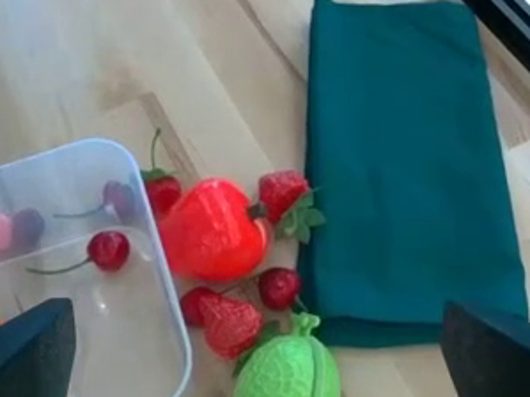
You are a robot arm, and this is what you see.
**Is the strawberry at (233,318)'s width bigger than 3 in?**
No

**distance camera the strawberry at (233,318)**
11.7 in

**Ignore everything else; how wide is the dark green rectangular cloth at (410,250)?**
4.7 in

